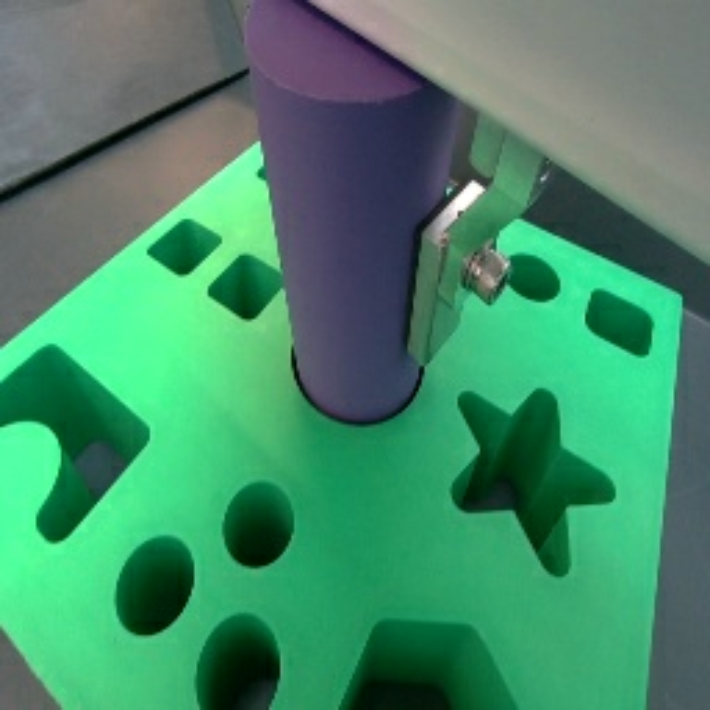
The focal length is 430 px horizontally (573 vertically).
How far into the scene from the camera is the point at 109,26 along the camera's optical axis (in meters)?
0.35

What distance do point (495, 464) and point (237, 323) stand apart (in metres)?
0.12

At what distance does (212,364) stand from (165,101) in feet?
0.94

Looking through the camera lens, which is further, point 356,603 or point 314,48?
point 356,603

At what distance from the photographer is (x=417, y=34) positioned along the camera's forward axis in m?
0.08

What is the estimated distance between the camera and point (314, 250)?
0.366 feet

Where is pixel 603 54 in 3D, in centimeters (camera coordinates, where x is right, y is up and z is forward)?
(3.6, 3.2, 6.1)

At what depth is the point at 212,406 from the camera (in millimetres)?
157

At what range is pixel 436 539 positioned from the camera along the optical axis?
0.439 ft

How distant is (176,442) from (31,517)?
4.5cm

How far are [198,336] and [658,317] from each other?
199 millimetres

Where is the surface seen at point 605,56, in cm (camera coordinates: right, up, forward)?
(3.7, 3.2, 6.1)

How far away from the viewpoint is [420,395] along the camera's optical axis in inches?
6.40

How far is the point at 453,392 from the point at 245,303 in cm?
10.9

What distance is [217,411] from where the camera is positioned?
6.14 inches

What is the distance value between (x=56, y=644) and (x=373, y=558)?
8.8 centimetres

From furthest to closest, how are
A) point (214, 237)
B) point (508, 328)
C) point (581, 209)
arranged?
point (581, 209) → point (214, 237) → point (508, 328)

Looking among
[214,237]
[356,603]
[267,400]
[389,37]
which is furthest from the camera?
[214,237]

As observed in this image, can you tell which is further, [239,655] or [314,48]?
[239,655]

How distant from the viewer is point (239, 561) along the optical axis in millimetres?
151

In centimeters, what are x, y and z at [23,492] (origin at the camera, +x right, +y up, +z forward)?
(-10.3, -3.3, 13.7)

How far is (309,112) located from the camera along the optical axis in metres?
0.09

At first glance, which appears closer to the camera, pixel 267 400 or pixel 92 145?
pixel 267 400
